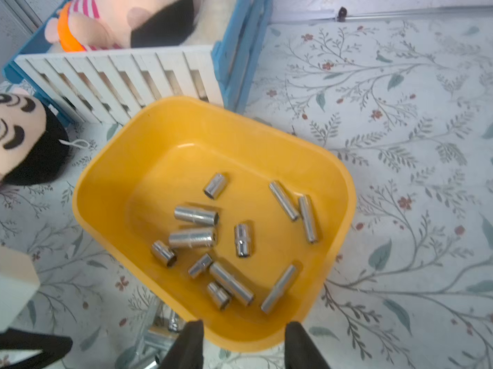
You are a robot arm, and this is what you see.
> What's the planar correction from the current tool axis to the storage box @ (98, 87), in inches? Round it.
Left 8 in / up 3 in
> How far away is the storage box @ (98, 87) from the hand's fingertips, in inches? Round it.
Approx. 13 in
